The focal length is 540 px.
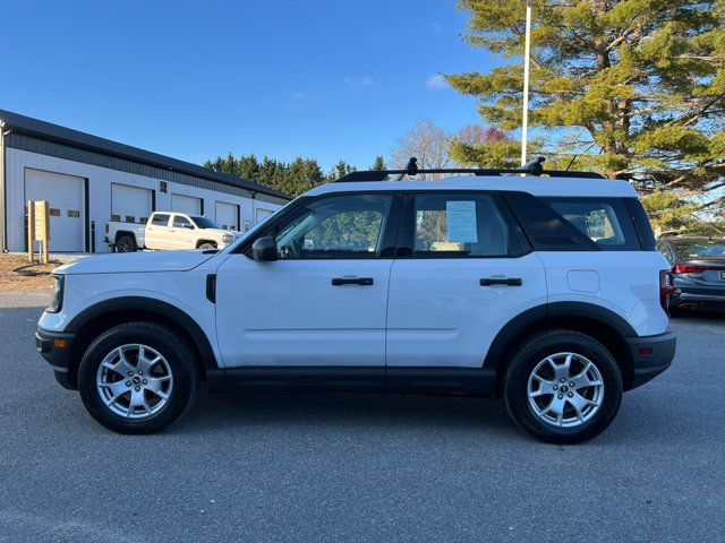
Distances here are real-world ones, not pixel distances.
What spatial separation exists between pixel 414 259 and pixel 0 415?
11.5 ft

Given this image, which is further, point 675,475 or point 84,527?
point 675,475

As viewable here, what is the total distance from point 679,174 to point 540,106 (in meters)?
5.73

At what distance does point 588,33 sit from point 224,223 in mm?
23206

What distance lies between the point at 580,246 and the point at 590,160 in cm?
1645

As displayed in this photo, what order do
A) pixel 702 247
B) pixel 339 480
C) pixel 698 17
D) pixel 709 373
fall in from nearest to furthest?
pixel 339 480, pixel 709 373, pixel 702 247, pixel 698 17

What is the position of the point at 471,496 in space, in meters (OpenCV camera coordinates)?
(0.63, 1.30, 3.11)

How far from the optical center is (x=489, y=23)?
20.7 metres

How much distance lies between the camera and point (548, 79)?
2014cm

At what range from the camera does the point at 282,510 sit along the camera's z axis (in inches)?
115

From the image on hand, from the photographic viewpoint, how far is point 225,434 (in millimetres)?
3984

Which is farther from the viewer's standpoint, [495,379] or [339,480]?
[495,379]

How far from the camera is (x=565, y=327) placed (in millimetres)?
3990

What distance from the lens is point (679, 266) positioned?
357 inches

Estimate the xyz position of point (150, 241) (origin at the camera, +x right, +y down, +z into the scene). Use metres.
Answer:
(-7.95, -1.12, 20.11)

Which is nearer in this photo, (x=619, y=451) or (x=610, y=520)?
(x=610, y=520)

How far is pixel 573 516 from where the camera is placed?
2.90m

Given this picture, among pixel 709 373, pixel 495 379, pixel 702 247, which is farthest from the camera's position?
pixel 702 247

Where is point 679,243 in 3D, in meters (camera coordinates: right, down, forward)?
(5.87, -0.51, 9.96)

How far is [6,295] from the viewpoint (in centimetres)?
1149

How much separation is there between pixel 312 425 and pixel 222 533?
1.52m

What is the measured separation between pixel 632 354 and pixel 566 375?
19.6 inches

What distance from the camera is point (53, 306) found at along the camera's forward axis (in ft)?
13.1
